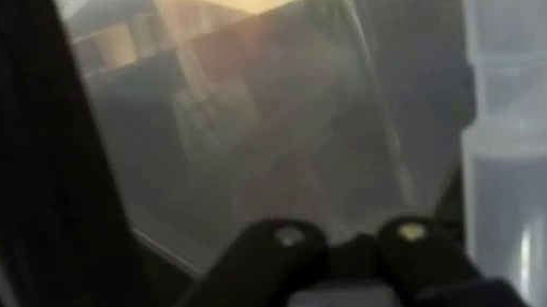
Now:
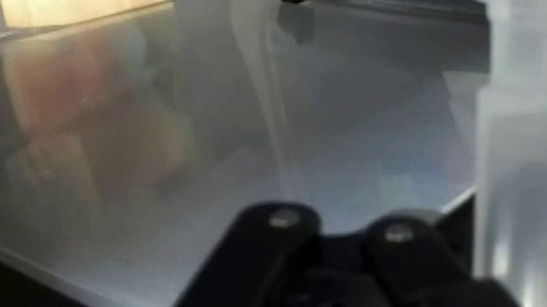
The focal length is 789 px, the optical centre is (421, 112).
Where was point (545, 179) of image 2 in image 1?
moved
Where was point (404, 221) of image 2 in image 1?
on the gripper
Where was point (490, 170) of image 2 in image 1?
moved
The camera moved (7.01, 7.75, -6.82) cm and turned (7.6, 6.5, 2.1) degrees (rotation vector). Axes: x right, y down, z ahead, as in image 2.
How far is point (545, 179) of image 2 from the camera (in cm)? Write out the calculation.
Same point in image 1: it moved, so can't triangulate
Estimated depth ≈ 13.4 cm
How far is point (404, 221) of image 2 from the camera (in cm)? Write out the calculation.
Same point in image 1: it moves with the camera, so can't triangulate
Estimated depth ≈ 12.5 cm
